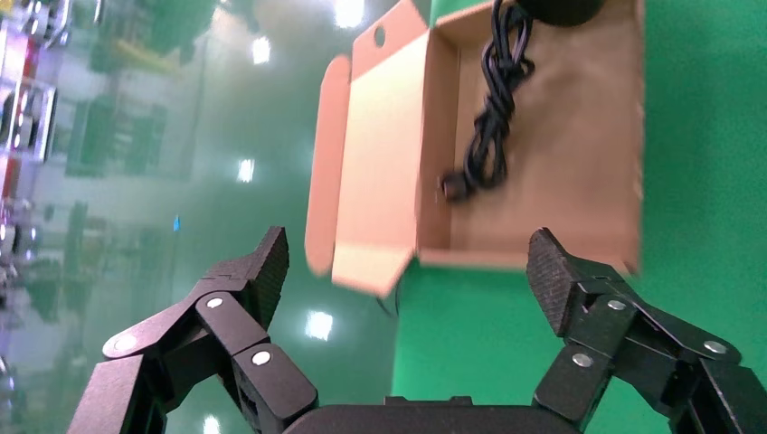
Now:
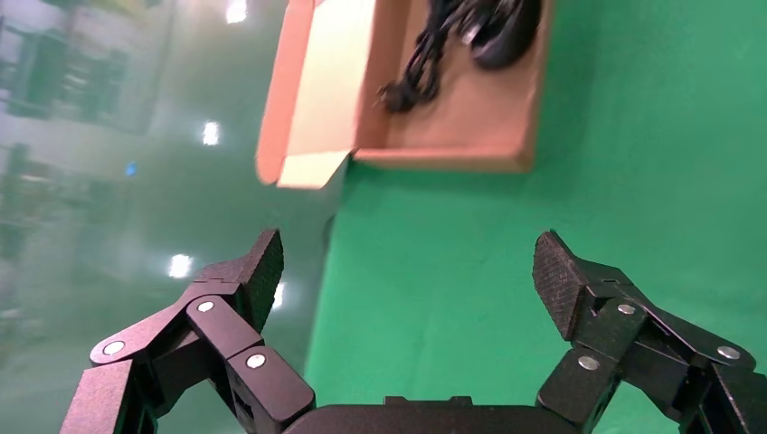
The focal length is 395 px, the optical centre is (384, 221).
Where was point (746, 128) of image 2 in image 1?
out of view
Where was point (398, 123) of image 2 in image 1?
[460, 214]
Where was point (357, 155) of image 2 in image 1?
[420, 256]
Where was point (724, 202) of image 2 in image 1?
out of view
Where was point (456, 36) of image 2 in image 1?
[518, 110]
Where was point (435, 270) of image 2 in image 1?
[524, 381]
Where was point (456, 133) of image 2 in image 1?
[532, 222]
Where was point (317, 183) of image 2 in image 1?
[378, 282]
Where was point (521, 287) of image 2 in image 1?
[639, 410]
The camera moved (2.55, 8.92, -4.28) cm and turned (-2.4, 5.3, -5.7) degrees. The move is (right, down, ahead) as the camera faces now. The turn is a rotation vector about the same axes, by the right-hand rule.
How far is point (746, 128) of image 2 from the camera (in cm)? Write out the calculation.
Match in image 1: out of view, so can't triangulate
Estimated depth ≈ 29.1 cm
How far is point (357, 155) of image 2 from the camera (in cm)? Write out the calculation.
Match in image 1: (420, 256)
Lens distortion: small
With the camera's turn undone = (420, 256) rotated by (2.4, -5.3, 5.7) degrees = (381, 241)
Parallax in y = 241 − 155 = 86 px
Pixels from centre = 241 − 221 = 20 px
Depth = (focal length × move down − pixels from centre × move ahead) / parallax = (395 × 8.92 − 20 × (-4.28)) / 86 = (3523.4 − (-85.6)) / 86 = 3609 / 86 = 42.0 cm
